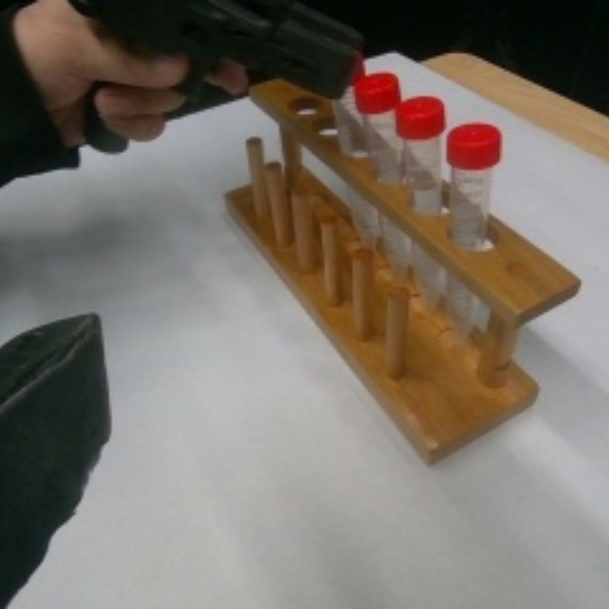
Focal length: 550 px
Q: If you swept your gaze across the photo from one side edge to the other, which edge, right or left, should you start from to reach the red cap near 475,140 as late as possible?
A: left
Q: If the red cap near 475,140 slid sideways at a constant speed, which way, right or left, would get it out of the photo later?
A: left
